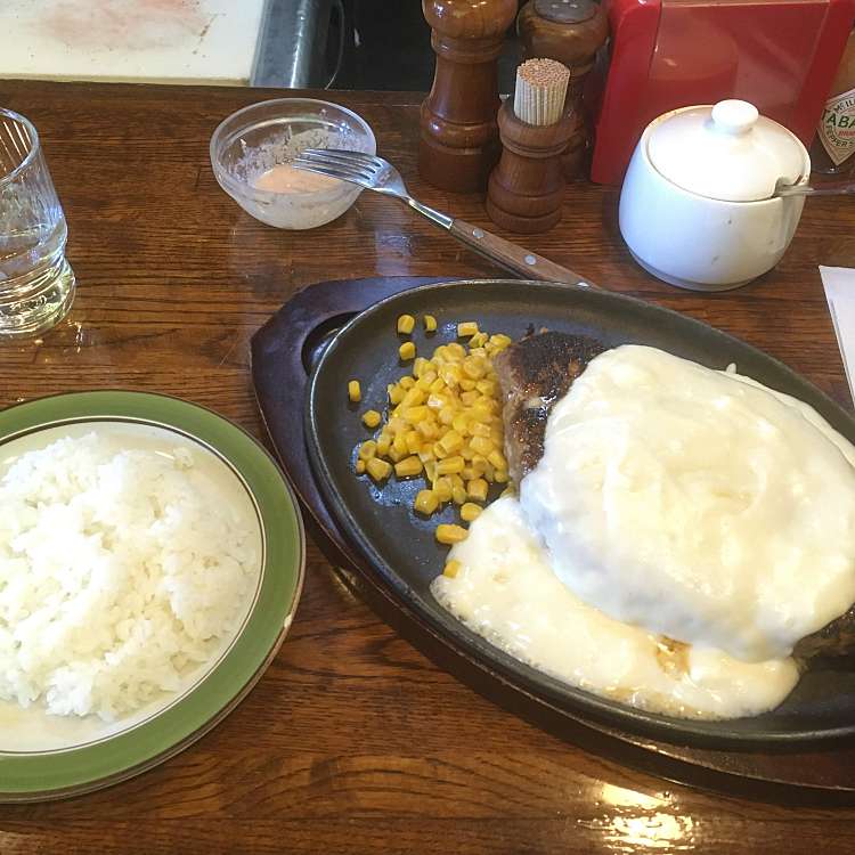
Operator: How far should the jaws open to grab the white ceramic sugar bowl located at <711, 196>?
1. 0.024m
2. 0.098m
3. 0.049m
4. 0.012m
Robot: 2
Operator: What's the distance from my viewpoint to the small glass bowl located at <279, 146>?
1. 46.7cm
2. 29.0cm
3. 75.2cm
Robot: 3
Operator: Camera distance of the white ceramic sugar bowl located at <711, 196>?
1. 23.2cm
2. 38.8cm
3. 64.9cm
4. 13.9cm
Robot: 3
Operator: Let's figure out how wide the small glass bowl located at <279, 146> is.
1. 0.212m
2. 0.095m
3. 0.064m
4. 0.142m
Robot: 2
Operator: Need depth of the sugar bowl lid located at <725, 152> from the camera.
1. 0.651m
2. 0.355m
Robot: 1
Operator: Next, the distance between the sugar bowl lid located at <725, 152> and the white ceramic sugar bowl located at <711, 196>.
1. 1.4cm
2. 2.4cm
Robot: 2
